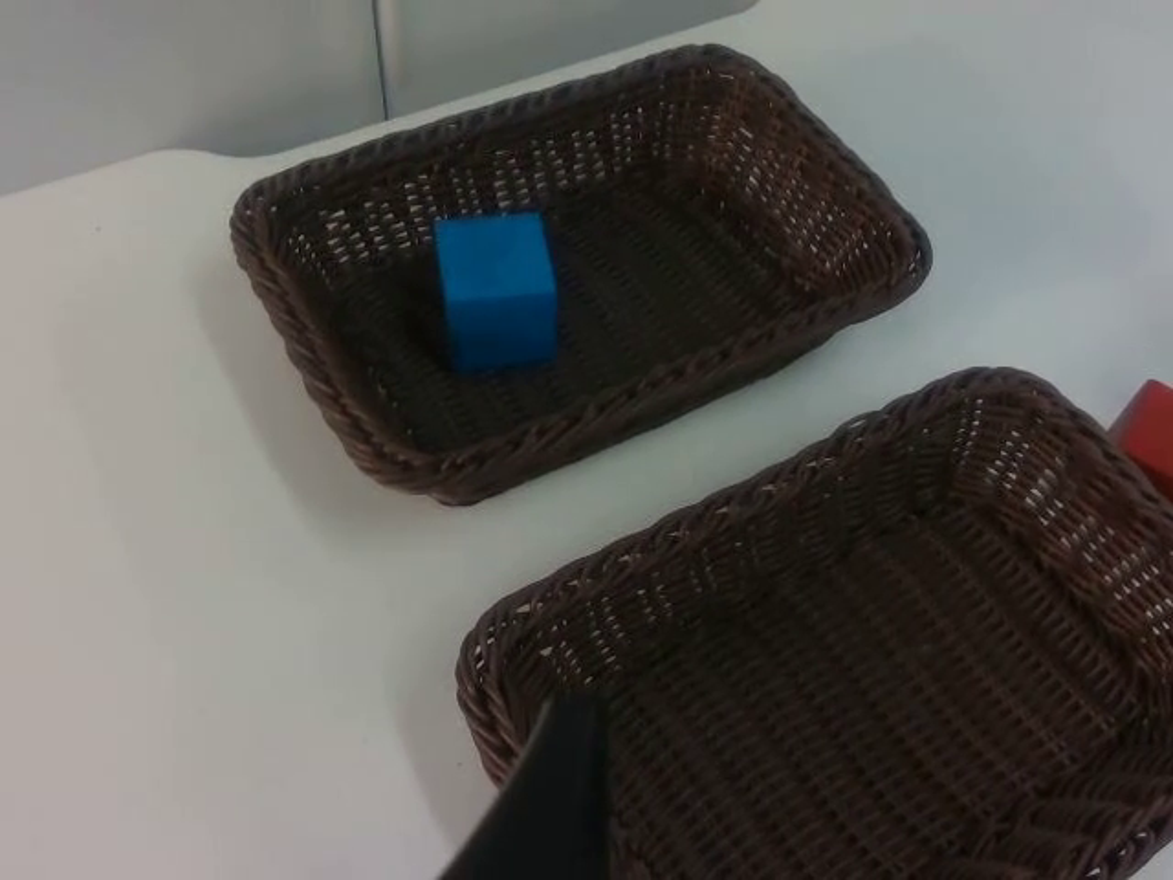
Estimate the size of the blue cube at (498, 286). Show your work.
Physical span ≈ 6.8 cm
Endpoints: (489, 217), (509, 364)
Apparent span = √((509 - 489)² + (364 - 217)²) = 148 px
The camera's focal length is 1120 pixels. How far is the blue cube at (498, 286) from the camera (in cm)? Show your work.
Distance from the camera = focal length · physical span / apparent span = 1120 · 6.8 / 148 = 51.5 cm
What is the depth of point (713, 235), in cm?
60.4
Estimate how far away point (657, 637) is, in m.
0.464
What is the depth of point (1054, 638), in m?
0.485
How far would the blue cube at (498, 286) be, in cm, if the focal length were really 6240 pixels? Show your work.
Distance from the camera = focal length · physical span / apparent span = 6240 · 6.8 / 148 = 286.7 cm
